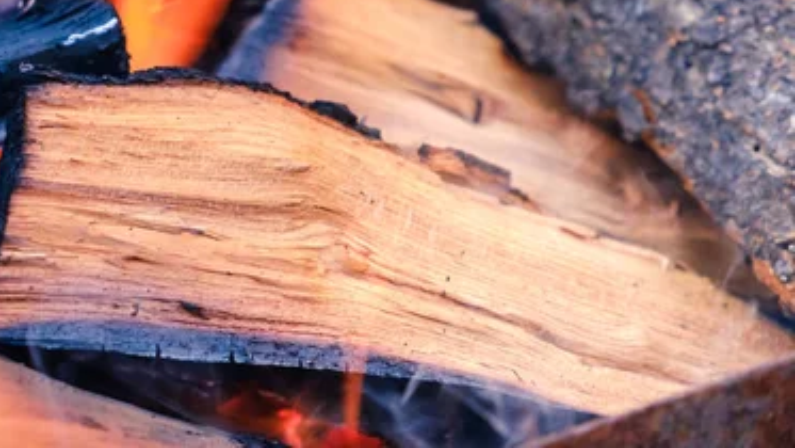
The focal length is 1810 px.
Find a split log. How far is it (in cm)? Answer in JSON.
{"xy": [472, 107], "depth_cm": 73.6}
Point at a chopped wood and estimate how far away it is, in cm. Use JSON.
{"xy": [327, 254], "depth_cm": 61.3}
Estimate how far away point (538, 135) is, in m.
0.73
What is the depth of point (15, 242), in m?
0.59
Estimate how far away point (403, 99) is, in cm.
72.9
